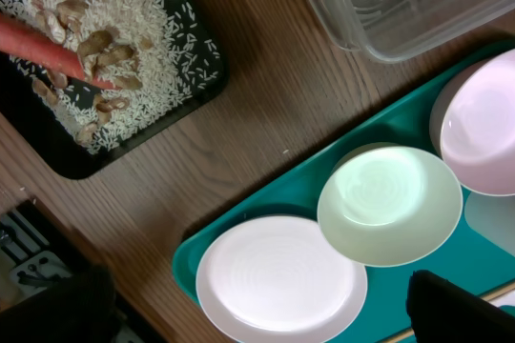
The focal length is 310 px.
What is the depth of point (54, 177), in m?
0.321
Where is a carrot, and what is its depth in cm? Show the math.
Position in the image: (3, 33)
Edge pixels: (15, 54), (27, 26)
Apparent span = √((27 - 15)² + (54 - 26)²) = 30 px
Actual span ≈ 2.5 cm
Distance from the camera = focal length · actual span / apparent span = 310 · 2.5 / 30 = 25.8 cm
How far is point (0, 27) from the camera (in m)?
0.249
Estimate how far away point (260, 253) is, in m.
0.343
